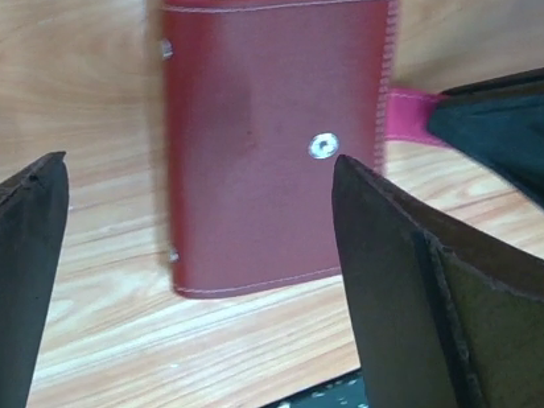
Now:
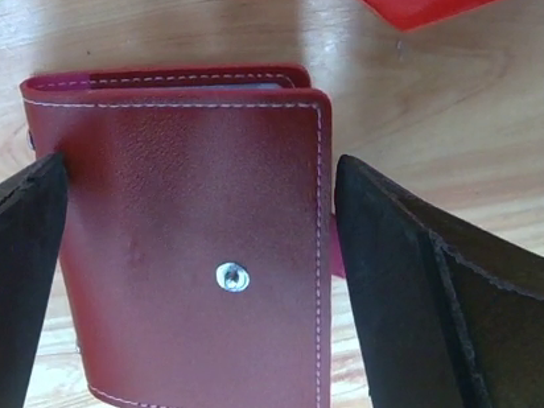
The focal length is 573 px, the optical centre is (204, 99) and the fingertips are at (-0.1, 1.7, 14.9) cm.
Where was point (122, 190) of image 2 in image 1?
[238, 79]
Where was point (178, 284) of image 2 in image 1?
[278, 160]
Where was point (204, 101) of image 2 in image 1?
out of view
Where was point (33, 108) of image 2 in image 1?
[170, 14]
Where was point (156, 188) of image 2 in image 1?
[265, 75]
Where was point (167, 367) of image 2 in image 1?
[263, 235]
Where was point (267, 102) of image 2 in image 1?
out of view
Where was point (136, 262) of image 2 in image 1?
[243, 143]
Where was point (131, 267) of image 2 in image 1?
[238, 149]
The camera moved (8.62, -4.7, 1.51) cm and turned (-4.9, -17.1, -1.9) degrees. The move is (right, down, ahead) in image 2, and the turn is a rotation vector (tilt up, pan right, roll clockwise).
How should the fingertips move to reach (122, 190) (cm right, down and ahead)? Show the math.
In image 1: (238, 79)
Lens distortion: small
With the camera's turn undone = (238, 79) rotated by (4.9, 17.1, 1.9) degrees = (421, 31)
Disparity in x = 421 − 122 = 299 px
Pixels from centre = 421 − 204 = 217 px
Depth = (focal length × move right − pixels from centre × move ahead) / disparity = (573 × 8.62 − 217 × 1.51) / 299 = (4939.26 − 327.67) / 299 = 4611.59 / 299 = 15.4 cm
Right of the camera = (x − centre x) × depth / focal length = (122 − 204) × 15.4 / 573 = -2.2 cm
Down from the camera = (y − centre y) × depth / focal length = (190 − 99) × 15.4 / 573 = 2.4 cm
From the fingertips = (right, down, depth) − fingertips = (-2.2, 2.4, 15.4) − (-0.1, 1.7, 14.9) = (-2.1, 0.7, 0.5) cm
Between the fingers? maybe
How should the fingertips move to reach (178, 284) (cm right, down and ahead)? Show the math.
In image 1: (278, 160)
Lens distortion: small
With the camera's turn undone = (278, 160) rotated by (4.9, 17.1, 1.9) degrees = (462, 119)
Disparity in x = 462 − 178 = 284 px
Pixels from centre = 462 − 204 = 258 px
Depth = (focal length × move right − pixels from centre × move ahead) / disparity = (573 × 8.62 − 258 × 1.51) / 284 = (4939.26 − 389.58) / 284 = 4549.68 / 284 = 16.0 cm
Right of the camera = (x − centre x) × depth / focal length = (178 − 204) × 16.0 / 573 = -0.7 cm
Down from the camera = (y − centre y) × depth / focal length = (284 − 99) × 16.0 / 573 = 5.2 cm
From the fingertips = (right, down, depth) − fingertips = (-0.7, 5.2, 16.0) − (-0.1, 1.7, 14.9) = (-0.6, 3.5, 1.1) cm
Between the fingers? no
